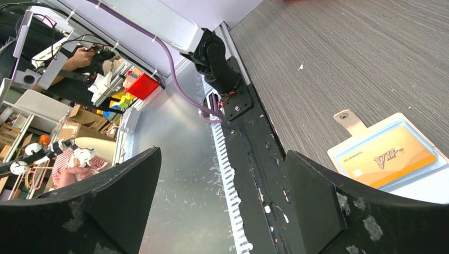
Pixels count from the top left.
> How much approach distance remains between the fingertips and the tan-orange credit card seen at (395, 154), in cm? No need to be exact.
roughly 6 centimetres
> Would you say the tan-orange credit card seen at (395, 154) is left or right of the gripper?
right
